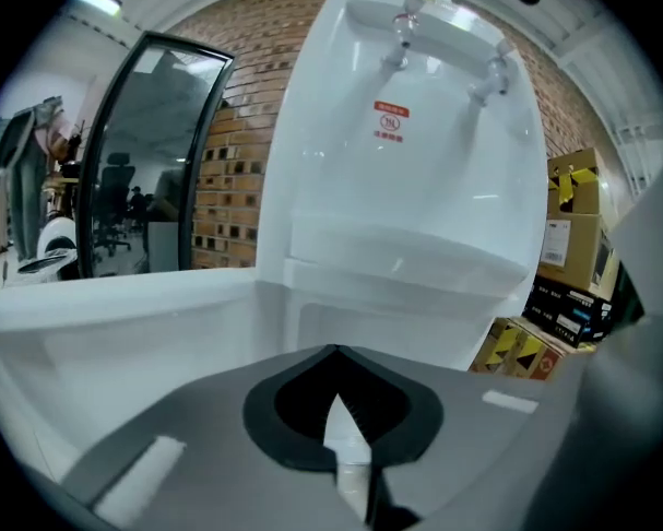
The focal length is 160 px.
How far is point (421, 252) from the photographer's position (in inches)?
3.83

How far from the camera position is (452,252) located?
0.092m

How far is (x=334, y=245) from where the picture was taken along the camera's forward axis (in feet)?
0.365

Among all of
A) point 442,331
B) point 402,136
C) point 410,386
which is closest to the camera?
point 410,386

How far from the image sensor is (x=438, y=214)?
13.6cm

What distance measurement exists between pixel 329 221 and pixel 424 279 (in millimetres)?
78

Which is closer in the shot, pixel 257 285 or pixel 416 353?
pixel 257 285

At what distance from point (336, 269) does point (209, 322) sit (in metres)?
0.119

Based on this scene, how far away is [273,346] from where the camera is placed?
172mm

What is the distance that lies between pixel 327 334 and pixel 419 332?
11.2cm

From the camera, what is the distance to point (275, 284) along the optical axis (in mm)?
130

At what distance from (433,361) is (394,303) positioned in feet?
0.489

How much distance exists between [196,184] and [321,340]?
0.558m

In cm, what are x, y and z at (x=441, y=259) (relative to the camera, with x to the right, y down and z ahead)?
(7.3, -0.4, 9.6)

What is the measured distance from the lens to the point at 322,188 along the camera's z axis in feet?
0.426

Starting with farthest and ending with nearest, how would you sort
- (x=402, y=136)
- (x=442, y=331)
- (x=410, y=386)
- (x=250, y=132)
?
(x=250, y=132), (x=442, y=331), (x=402, y=136), (x=410, y=386)

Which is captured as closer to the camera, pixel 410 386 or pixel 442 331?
pixel 410 386

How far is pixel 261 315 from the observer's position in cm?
14.8

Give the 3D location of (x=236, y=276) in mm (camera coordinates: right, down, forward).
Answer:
(-83, 10, 132)

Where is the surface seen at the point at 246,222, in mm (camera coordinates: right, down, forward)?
(-310, -157, 551)

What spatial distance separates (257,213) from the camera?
540 millimetres

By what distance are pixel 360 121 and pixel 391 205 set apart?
3.36 inches

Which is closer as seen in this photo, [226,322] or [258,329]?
[226,322]
